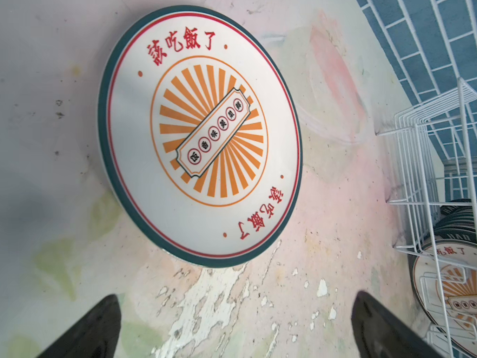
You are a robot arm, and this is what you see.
* **fingertip-to-frontmost plate at 198,118 displacement:** Left: 3 centimeters, up: 4 centimeters and forward: 12 centimeters.
